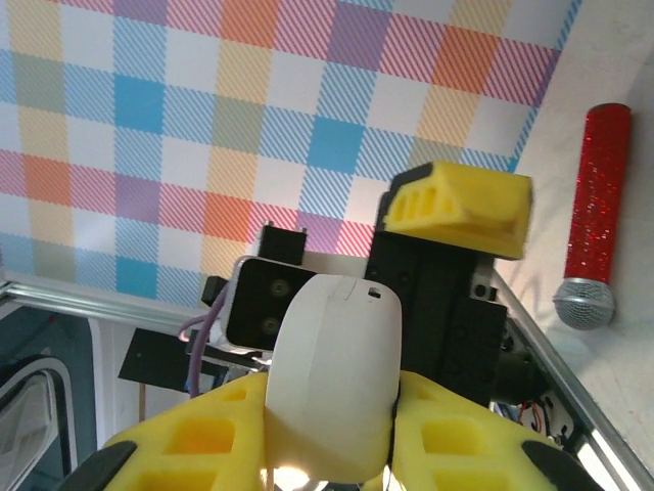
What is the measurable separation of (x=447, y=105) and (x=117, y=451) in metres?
0.705

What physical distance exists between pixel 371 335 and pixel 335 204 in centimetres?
67.1

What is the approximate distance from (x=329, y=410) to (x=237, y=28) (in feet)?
2.275

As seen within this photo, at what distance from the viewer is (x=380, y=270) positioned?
7.44 inches

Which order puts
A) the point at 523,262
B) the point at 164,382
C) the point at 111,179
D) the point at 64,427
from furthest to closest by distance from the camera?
the point at 64,427 > the point at 164,382 > the point at 111,179 > the point at 523,262

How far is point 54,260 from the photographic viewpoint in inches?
32.80

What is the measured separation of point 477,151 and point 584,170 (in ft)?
0.965

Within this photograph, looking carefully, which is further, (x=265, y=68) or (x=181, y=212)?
(x=181, y=212)

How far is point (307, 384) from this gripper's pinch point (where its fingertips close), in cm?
1.8

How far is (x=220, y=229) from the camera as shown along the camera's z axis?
2.559ft

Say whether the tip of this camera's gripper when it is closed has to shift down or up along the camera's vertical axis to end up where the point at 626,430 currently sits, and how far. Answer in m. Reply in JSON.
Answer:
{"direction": "down", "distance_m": 0.124}

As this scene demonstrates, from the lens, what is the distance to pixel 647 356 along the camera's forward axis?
340 mm

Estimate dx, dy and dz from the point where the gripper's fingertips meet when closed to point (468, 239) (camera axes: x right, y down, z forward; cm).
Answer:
(4.7, -3.7, 3.9)

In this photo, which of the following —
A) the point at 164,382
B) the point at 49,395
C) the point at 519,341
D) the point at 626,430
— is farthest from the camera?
the point at 49,395

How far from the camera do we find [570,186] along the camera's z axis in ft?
1.615

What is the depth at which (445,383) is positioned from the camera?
181 mm

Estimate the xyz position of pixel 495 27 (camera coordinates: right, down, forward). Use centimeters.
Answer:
(26.9, -34.2, 61.9)

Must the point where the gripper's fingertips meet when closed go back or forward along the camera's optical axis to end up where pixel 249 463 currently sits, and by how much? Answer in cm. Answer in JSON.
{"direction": "back", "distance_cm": 2.8}

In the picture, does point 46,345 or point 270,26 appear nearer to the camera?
point 270,26

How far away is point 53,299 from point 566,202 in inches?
37.34

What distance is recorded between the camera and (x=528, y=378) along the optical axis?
470mm

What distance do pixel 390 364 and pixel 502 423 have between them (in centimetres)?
2.2

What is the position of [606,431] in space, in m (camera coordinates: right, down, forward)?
(0.262, 0.170, 0.366)

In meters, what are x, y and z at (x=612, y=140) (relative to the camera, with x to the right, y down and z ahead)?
(0.293, -0.107, 0.402)

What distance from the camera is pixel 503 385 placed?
18.35 inches

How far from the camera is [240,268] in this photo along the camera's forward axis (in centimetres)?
18.2
